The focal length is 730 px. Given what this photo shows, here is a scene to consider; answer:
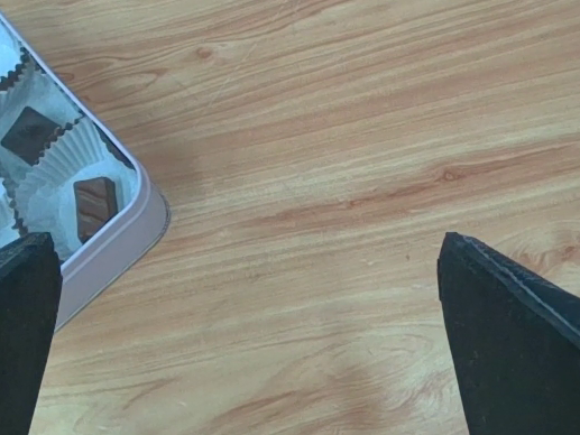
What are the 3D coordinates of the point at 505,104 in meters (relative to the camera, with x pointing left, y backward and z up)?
(-0.119, -0.404, 0.063)

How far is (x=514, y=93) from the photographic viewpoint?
15.99 inches

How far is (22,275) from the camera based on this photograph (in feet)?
0.409

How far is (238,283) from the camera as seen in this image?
0.385m

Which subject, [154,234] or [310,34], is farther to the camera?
[310,34]

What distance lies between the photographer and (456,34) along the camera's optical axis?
41.9 centimetres

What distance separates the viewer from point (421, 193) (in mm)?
393

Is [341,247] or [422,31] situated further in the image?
[422,31]

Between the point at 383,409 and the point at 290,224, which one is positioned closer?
the point at 383,409

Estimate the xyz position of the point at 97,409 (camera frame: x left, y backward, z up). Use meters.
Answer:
(0.099, -0.371, -0.098)

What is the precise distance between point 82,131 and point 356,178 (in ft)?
0.494

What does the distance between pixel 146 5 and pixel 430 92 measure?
0.181 meters

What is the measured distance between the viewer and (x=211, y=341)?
1.239ft

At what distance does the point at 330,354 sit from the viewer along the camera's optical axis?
0.372 metres

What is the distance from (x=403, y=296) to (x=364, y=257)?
0.028m

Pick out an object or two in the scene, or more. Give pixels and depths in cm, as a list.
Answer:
- tin (113, 249): 35.6 cm

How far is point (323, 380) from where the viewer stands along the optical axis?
369mm

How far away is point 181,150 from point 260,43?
81 millimetres
